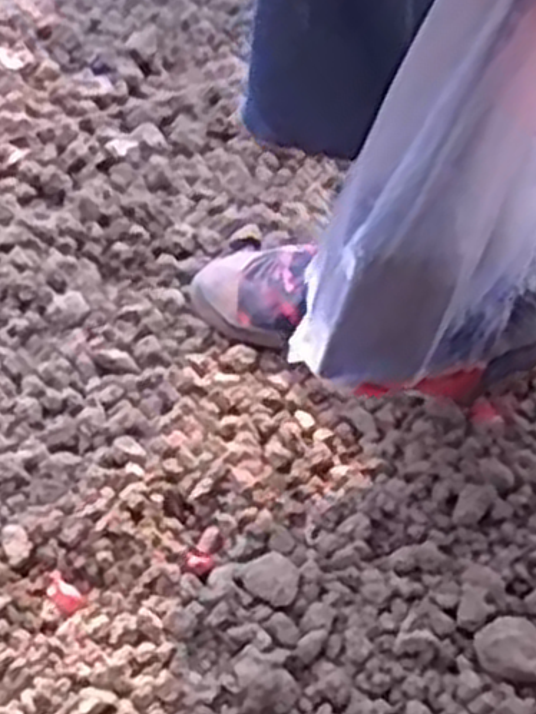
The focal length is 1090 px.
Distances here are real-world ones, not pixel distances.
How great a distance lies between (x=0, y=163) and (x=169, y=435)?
28.5 cm

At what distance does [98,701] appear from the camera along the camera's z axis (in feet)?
1.57

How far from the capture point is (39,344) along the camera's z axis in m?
0.65

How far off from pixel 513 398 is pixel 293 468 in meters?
0.16

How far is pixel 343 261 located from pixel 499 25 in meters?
0.12

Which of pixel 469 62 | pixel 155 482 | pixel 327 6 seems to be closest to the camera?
pixel 469 62

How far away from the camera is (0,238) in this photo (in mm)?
709

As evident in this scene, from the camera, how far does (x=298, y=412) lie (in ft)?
2.12

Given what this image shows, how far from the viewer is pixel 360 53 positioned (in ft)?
1.73

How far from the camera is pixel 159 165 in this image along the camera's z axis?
0.80 metres

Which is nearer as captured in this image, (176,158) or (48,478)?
(48,478)

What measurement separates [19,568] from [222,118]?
451 millimetres

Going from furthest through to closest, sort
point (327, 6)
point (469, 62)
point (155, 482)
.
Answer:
point (155, 482)
point (327, 6)
point (469, 62)

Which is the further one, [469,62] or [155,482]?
[155,482]

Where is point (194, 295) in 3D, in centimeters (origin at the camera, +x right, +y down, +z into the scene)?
(-4.7, -3.9, 70.0)

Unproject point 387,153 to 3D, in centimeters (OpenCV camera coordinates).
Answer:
(5.3, -9.0, 51.0)

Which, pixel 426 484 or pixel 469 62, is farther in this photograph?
pixel 426 484

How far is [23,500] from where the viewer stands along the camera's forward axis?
0.55m

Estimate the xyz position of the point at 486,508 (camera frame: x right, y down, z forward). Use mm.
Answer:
(118, 83, 604)

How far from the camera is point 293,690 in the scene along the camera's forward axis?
504 mm

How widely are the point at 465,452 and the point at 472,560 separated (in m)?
0.08

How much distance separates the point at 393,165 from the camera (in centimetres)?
50.5

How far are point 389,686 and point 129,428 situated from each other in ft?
0.65
